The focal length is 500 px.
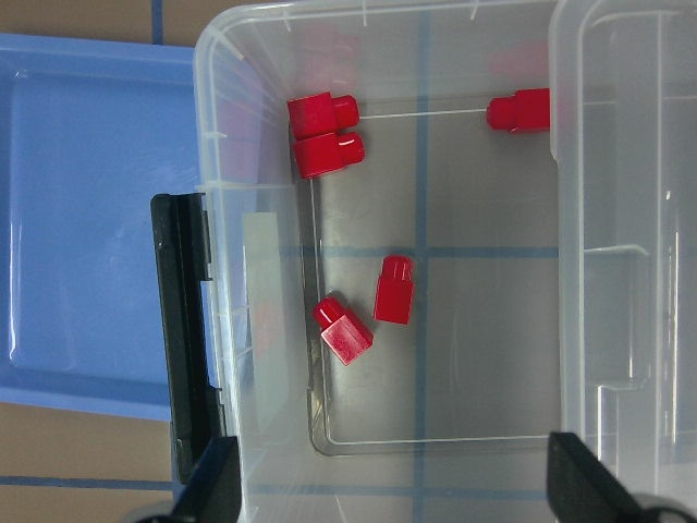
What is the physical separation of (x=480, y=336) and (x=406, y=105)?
0.22 meters

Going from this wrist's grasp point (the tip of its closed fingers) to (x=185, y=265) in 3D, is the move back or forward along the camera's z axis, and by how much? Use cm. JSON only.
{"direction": "forward", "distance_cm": 14.4}

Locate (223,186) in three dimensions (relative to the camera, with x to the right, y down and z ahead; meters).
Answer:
(-0.077, -0.046, 0.304)

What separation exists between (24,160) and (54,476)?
0.32 metres

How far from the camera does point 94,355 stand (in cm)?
49.1

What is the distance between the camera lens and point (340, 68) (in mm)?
375

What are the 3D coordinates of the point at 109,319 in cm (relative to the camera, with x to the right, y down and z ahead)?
(-23.3, 5.4, 48.6)

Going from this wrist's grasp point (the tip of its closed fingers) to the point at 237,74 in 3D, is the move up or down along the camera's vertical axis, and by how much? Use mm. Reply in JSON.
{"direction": "up", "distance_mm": 179}

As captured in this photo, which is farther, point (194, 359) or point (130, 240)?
point (130, 240)

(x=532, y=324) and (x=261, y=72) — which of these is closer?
(x=261, y=72)

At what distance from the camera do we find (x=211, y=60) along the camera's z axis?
290mm

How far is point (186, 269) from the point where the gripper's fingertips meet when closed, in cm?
19.1

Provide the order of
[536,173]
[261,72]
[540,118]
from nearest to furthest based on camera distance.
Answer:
[261,72] → [540,118] → [536,173]

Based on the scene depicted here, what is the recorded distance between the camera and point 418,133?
0.45 metres

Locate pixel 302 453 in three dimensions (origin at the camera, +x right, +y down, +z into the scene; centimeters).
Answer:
(-4.5, 17.5, 46.4)

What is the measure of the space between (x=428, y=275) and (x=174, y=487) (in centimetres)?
32.5

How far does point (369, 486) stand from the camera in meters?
0.49

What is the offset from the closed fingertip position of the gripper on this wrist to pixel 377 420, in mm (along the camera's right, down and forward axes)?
(12, 93, 325)

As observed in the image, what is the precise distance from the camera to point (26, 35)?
1.428ft

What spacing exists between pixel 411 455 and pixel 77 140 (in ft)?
1.42

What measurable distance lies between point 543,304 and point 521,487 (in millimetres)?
181

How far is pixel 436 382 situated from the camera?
1.570ft

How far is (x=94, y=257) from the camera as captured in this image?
47.9cm

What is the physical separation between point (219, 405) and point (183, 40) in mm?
326

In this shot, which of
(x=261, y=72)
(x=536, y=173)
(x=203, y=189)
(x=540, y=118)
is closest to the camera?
(x=203, y=189)

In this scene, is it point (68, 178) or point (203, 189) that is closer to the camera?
point (203, 189)

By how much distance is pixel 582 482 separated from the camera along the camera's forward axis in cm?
12.2
